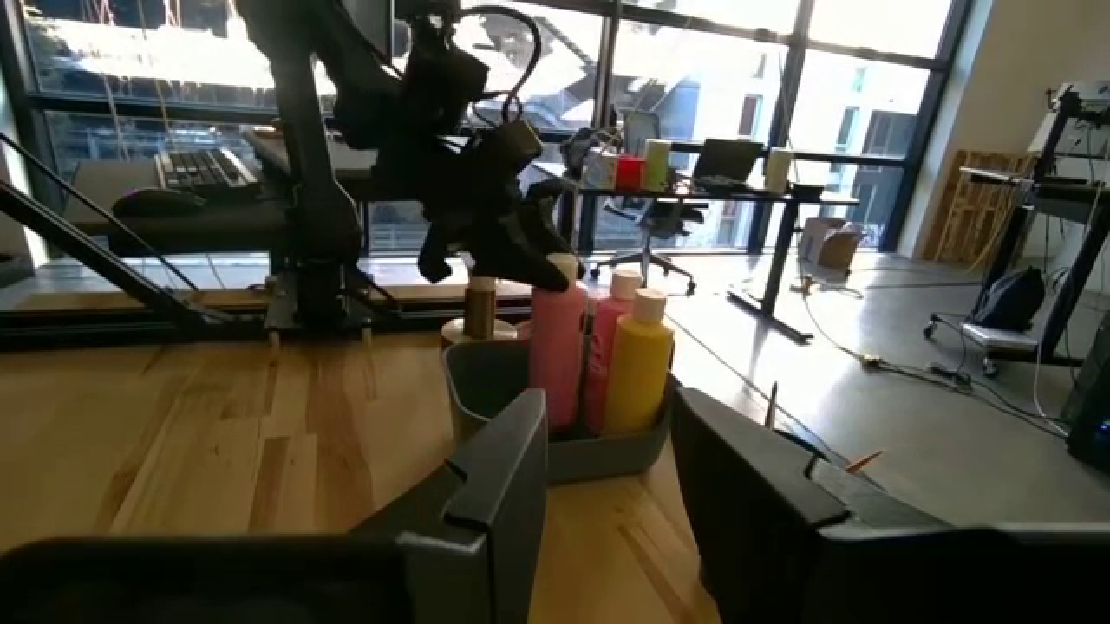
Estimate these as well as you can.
Prompt: Can the hand, opened 0.024 meters, get around the small yellow bottle @ (637, 366)?
Response: Nope

Prompt: The small yellow bottle @ (637, 366) — how long is it?
Response: 0.128 meters

Prompt: Say the depth of the pink squeeze bottle @ (557, 305).
Response: 0.498 meters

